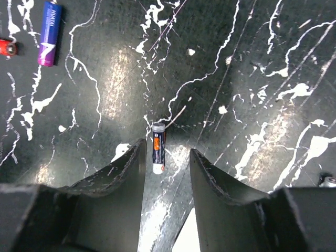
Prompt: What's the distance from my viewpoint to the purple battery at x=50, y=32 in inches? Round it.
Response: 6 inches

Prompt: Estimate the distance between the camera and the surface at x=120, y=79. Use inches. Round it.
Response: 6 inches

Prompt: How far apart, point to point, are the surface at x=120, y=79 and the surface at x=66, y=77 in inches? Round it.
Response: 2 inches

Prompt: whether the surface at x=321, y=12 is farther from the viewer than the surface at x=320, y=194
Answer yes or no.
Response: yes

Prompt: How much distance lies between the purple battery at x=50, y=32 and the surface at x=320, y=194, point to point in inches? Round it.
Response: 7 inches

Prompt: Range to the surface at x=66, y=77 in inches? Round it.
Response: 6 inches

Prompt: How much farther from the viewer is the surface at x=110, y=172 than the surface at x=258, y=232 in inches? Round it.
Response: 2 inches

Prompt: How far apart, point to point, are the surface at x=321, y=12 and the surface at x=110, y=172 in inches? Round it.
Response: 6 inches

